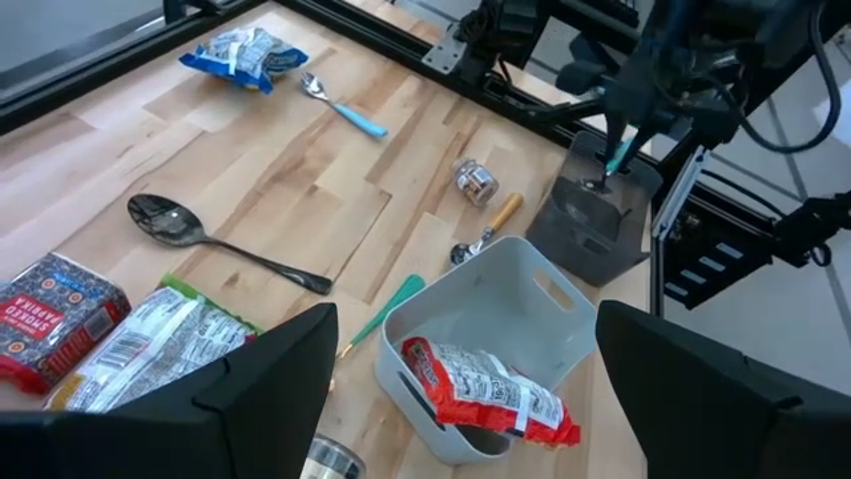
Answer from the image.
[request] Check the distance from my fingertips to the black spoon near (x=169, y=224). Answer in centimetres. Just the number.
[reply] 38.6
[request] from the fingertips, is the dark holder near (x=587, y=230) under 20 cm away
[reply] No
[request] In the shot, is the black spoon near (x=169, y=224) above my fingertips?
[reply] Yes
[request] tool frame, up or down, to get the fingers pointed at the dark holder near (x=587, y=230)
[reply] down
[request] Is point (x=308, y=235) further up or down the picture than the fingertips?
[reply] Up
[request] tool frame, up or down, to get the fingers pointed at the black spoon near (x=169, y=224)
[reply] down
